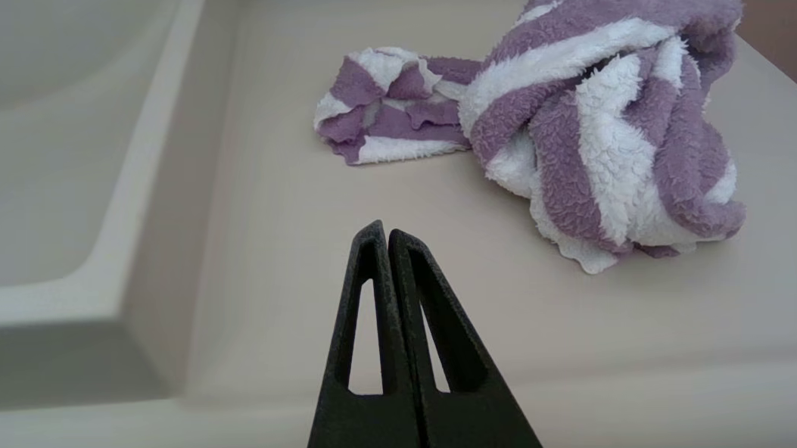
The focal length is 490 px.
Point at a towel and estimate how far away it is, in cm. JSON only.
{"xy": [580, 116], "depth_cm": 19.9}
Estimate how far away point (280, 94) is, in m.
0.330
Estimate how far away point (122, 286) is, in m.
0.163
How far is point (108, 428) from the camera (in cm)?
18.3
